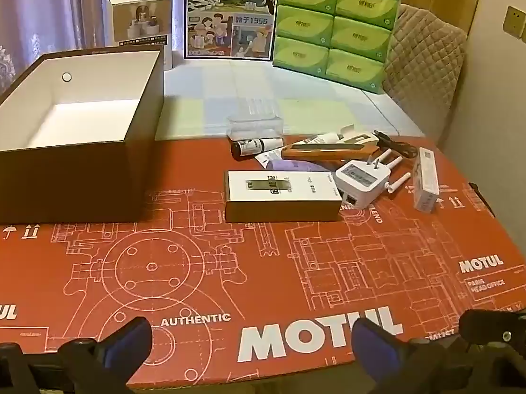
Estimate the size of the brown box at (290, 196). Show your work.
Real span ≈ 14.2 cm
Edge pixels: (225, 196), (340, 196)
Span in pixels = 340 - 225 = 115 px
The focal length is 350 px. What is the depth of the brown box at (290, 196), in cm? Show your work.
Distance from the camera = focal length · real span / span in pixels = 350 · 14.2 / 115 = 43.2 cm
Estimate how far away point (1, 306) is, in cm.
31.6
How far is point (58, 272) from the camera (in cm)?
35.8
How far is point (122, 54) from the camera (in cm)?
55.9
